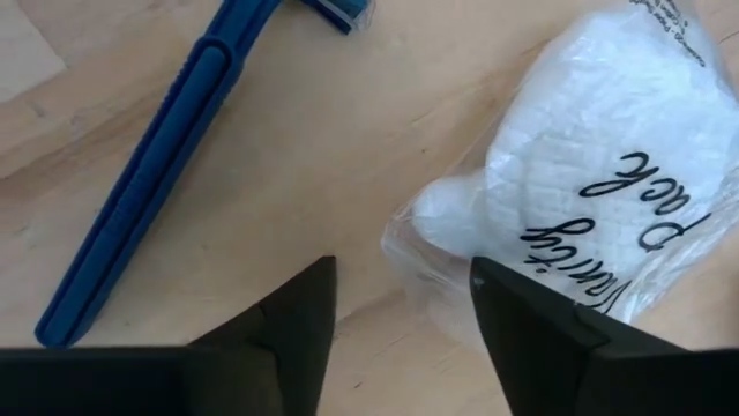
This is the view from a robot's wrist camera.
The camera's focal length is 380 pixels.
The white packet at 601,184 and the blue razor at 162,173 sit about 0.10 meters from each other.
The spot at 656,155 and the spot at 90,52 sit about 0.14 meters from each other.
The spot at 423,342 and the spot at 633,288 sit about 0.06 meters from each other.
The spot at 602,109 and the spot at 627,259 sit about 0.04 meters from each other.
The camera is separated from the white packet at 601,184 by 0.09 meters.
